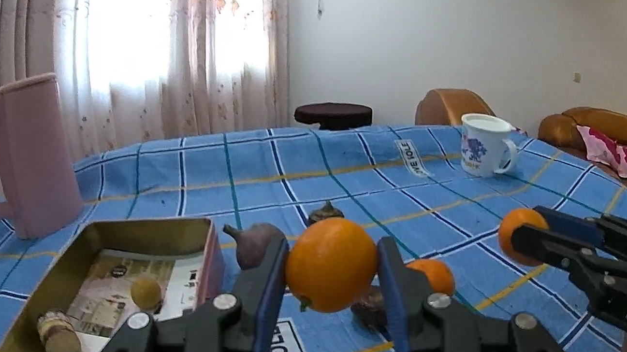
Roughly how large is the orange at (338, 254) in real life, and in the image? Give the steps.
Actual span ~ 3.9 cm
Edges: (307, 308), (357, 223)
Span in the image = sqrt((357 - 307)**2 + (308 - 223)**2) = 99 px
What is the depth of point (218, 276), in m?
0.23
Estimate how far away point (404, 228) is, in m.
0.33
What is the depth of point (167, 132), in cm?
130.4
